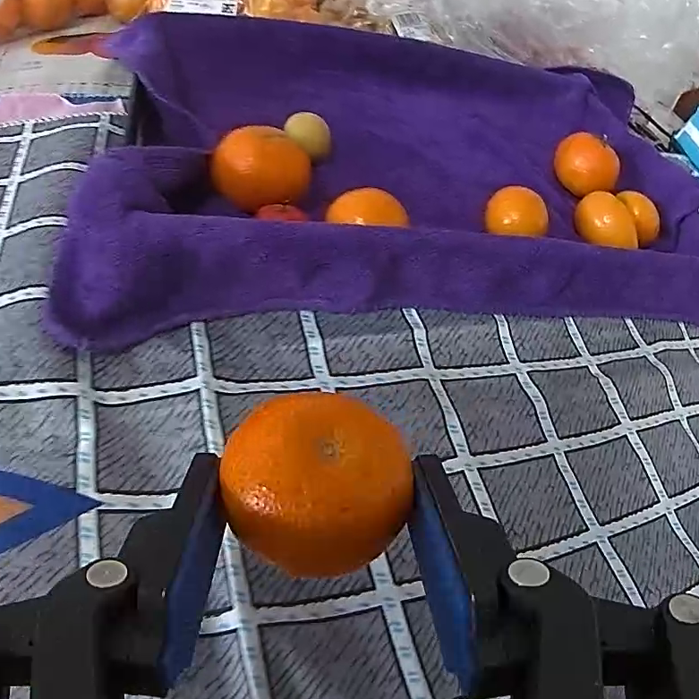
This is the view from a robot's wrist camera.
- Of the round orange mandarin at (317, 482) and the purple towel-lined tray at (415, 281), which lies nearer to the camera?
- The round orange mandarin.
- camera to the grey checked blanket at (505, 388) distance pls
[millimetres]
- 206 millimetres.
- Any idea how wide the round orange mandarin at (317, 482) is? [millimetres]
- 38 millimetres.
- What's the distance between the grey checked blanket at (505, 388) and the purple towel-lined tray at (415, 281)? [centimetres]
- 5.5 centimetres.
